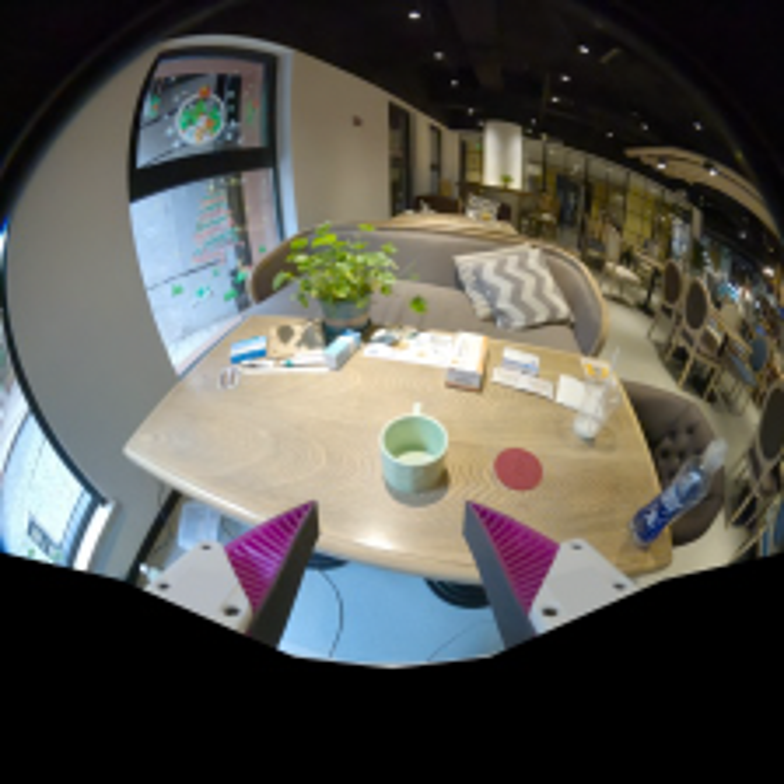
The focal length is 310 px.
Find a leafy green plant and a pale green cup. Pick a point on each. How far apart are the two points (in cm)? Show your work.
Leafy green plant: at (334, 271), depth ≈ 68.3 cm
Pale green cup: at (414, 446), depth ≈ 50.6 cm
Gap in the image plane ≈ 41.7 cm
Depth gap = 68.3 − 50.6 = 17.7 cm
Total distance = √(gap in the image plane² + depth gap²) = √(41.7² + 17.7²) = 45.3 cm
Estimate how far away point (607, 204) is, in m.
3.98
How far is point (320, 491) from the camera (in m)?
0.46
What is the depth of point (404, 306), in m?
1.43
